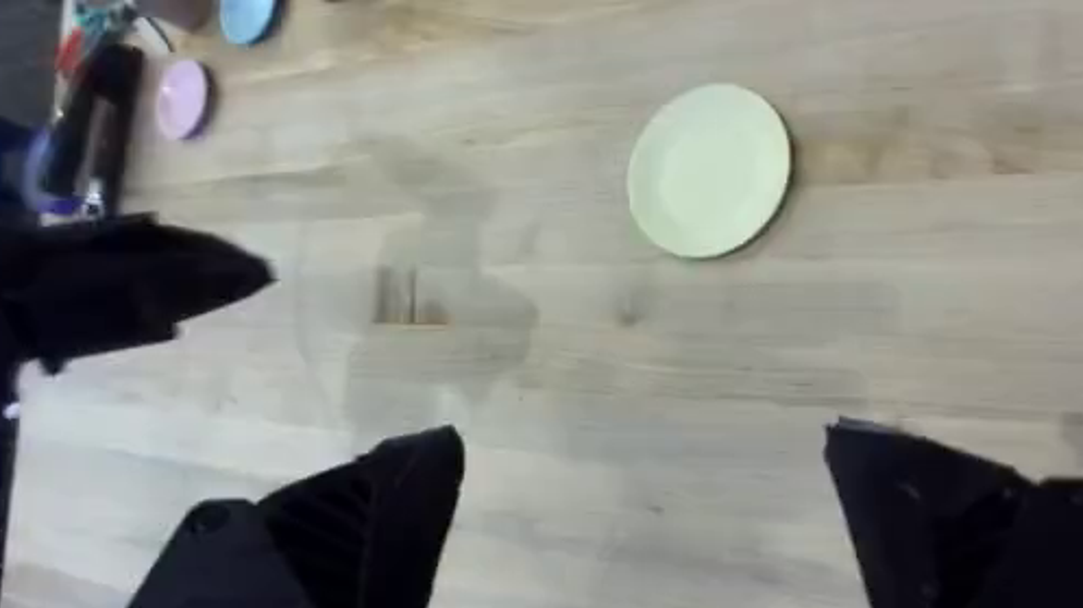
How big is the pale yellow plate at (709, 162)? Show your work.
Physical size: about 11.4 cm
Opposite edges: (709, 86), (709, 256)
Apparent size = 256 - 86 = 170 px
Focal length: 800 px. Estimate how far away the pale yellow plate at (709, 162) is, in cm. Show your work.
Distance from the camera = focal length * physical size / apparent size = 800 * 11.4 / 170 = 53.6 cm
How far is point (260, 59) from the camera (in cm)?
76.0
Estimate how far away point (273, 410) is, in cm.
71.5
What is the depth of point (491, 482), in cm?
59.6
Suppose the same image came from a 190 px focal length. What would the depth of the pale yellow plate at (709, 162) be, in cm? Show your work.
Distance from the camera = focal length * physical size / apparent size = 190 * 11.4 / 170 = 12.7 cm
